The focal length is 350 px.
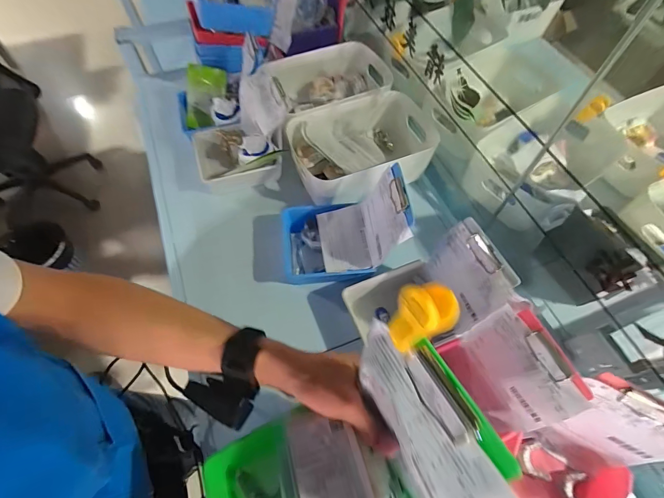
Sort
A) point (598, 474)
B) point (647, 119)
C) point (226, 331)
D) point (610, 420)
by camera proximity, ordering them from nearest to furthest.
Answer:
1. point (226, 331)
2. point (610, 420)
3. point (598, 474)
4. point (647, 119)

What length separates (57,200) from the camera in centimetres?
164.5

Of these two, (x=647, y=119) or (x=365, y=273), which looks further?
(x=647, y=119)

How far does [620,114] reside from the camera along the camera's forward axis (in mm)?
771

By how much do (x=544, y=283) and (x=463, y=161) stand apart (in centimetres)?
30.9

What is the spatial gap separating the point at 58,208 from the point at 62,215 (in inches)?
1.32

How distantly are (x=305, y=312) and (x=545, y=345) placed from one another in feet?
1.32

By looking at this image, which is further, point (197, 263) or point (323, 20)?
point (323, 20)

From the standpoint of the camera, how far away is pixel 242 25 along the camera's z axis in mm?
786

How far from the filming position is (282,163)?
77.3 centimetres

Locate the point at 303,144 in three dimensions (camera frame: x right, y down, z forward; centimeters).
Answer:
(-6.5, -23.9, 79.0)

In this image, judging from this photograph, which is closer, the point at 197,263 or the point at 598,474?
the point at 598,474

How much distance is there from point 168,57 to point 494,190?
89.4 cm

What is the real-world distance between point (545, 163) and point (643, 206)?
184mm

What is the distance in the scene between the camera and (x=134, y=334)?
0.34 m

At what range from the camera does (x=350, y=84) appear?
35.27 inches

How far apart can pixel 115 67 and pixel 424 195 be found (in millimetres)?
2007

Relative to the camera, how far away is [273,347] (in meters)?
0.36

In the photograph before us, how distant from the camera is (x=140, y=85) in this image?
897 millimetres

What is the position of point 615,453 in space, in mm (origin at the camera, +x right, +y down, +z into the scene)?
(390, 282, 476)

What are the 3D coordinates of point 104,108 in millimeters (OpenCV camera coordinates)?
(-1337, -826, 2031)

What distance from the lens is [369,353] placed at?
0.31 metres

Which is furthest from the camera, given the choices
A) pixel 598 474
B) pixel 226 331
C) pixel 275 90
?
pixel 275 90
